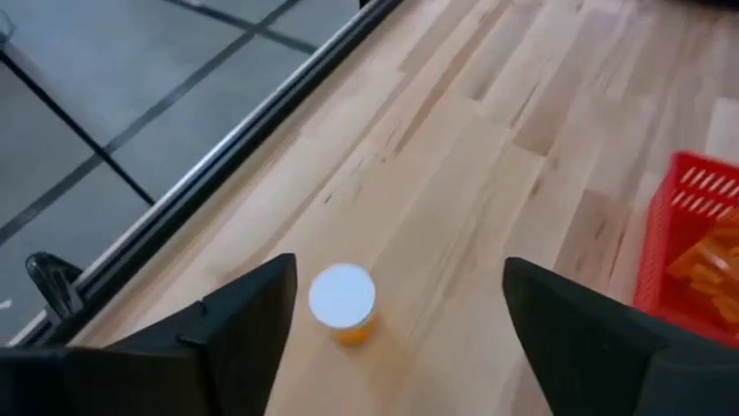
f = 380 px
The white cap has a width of 1.7 inches.
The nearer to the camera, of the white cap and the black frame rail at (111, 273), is the white cap.
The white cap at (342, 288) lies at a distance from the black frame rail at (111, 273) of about 9.0 inches.
